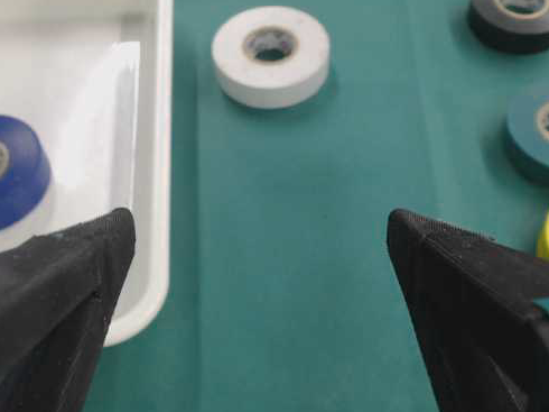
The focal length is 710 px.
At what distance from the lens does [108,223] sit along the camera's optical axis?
148mm

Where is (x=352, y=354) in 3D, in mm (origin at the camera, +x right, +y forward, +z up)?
(39, 363, -75)

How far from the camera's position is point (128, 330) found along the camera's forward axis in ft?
1.07

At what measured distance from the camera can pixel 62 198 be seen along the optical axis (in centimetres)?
41.8

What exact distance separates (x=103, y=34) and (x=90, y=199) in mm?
143

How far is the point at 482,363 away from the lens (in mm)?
132

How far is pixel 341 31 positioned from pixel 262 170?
0.429 ft

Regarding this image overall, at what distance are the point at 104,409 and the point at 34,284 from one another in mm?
257

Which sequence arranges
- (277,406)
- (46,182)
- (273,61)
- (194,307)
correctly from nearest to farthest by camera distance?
(277,406) < (194,307) < (46,182) < (273,61)

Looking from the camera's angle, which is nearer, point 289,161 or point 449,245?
point 449,245

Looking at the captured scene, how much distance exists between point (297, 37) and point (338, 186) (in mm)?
112

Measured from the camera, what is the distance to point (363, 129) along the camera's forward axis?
1.465 ft

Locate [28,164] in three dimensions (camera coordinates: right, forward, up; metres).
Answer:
(-0.141, 0.406, 0.024)

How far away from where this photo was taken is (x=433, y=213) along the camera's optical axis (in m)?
0.41

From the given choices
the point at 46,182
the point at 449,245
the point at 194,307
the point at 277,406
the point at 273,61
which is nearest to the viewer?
the point at 449,245

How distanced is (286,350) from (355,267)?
0.06m

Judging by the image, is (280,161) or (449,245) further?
(280,161)

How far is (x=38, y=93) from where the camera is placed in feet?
1.53

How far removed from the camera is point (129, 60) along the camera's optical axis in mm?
484

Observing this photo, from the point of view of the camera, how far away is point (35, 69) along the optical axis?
48.0cm

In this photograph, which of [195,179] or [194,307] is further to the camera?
[195,179]

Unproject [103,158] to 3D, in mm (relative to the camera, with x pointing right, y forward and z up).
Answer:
(-105, 435, 29)

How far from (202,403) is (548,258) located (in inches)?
7.63
